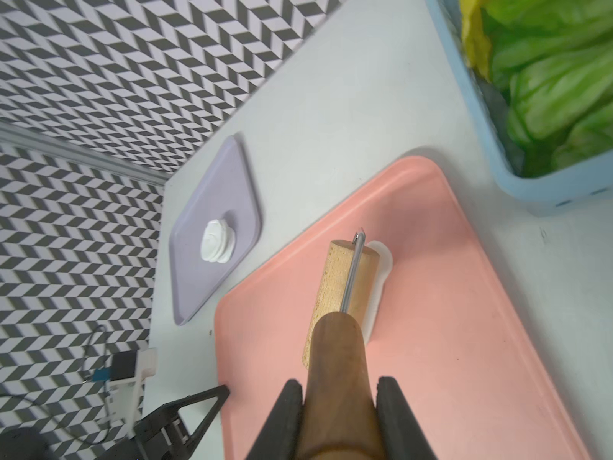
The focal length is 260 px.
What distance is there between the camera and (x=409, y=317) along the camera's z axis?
207 millimetres

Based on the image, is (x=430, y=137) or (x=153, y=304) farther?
(x=153, y=304)

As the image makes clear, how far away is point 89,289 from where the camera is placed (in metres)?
0.65

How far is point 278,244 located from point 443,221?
8.27 inches

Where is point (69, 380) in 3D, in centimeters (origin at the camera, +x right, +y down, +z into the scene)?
(-52.9, 31.4, 59.5)

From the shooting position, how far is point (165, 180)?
30.85 inches

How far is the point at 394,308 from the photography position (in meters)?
0.22

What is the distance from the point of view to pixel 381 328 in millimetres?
222

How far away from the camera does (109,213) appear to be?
0.69 metres

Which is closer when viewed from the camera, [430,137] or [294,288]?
[430,137]

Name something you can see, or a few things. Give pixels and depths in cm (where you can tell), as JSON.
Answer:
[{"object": "dough", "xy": [379, 275]}, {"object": "pale barrel", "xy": [339, 278]}, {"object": "dumpling wrappers", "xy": [217, 246], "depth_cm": 41.8}]

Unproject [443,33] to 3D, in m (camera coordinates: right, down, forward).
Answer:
(0.076, -0.100, 0.140)

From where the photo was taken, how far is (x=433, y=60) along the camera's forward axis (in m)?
0.24

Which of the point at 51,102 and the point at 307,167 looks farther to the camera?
the point at 51,102

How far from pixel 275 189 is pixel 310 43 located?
8.20 inches

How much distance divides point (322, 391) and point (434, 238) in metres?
0.17

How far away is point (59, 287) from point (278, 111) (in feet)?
2.05

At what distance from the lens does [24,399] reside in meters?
0.55
